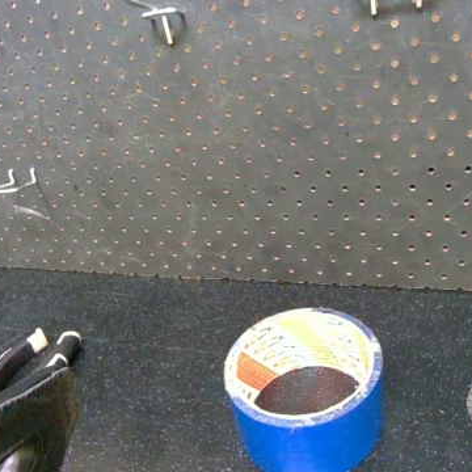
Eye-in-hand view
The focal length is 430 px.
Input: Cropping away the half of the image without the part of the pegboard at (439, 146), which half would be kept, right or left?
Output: right
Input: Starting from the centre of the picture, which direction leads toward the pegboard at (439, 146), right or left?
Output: right
